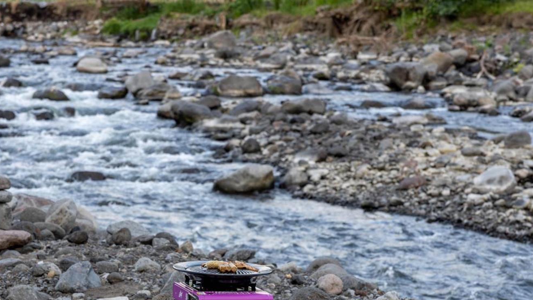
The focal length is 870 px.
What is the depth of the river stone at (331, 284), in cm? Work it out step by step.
Opposite edges: (316, 284), (343, 284)
Physical span ≈ 26.5 cm
Apparent span = 343 − 316 = 27 px
Distance from the camera = focal length × physical span / apparent span = 870 × 26.5 / 27 = 853.9 cm
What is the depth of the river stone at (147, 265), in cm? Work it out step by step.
Opposite edges: (134, 266), (160, 266)
Physical span ≈ 27.4 cm
Apparent span = 160 − 134 = 26 px
Distance from the camera = focal length × physical span / apparent span = 870 × 27.4 / 26 = 916.8 cm
